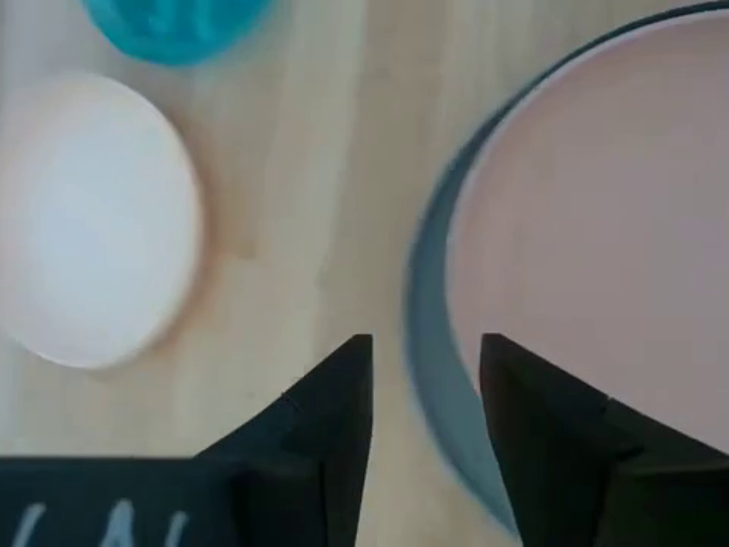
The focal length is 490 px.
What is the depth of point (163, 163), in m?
0.310
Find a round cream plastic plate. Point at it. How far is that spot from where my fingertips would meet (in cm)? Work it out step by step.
Where the fingertips would meet: pixel (426, 365), depth ≈ 11.0 cm
Round cream plastic plate: pixel (81, 221), depth ≈ 33.1 cm
Forward = object depth - fingertip depth = 33.1 - 11.0 = 22.1 cm
Right of the fingertips ≈ -21.3 cm
Down from the fingertips ≈ -5.8 cm
Distance = √(forward² + right² + down²) = √(22.1² + (-21.3)² + (-5.8)²) = 31.2 cm
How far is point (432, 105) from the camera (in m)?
0.262
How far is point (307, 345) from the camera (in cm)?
28.8
